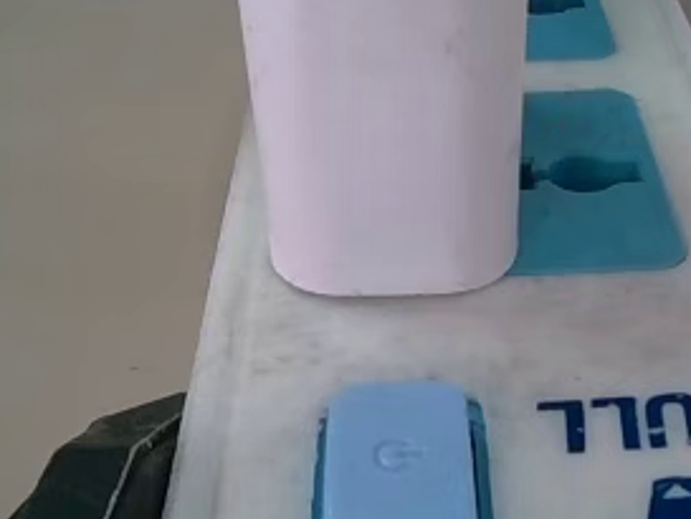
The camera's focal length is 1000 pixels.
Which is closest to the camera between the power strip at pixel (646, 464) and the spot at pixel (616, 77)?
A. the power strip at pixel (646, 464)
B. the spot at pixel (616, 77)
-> A
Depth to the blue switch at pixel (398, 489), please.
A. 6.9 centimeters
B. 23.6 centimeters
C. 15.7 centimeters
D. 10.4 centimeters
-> A
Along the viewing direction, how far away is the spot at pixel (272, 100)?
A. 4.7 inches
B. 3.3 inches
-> B
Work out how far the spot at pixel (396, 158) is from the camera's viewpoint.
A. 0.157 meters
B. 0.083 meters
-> B
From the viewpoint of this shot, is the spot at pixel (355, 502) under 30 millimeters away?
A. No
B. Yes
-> A
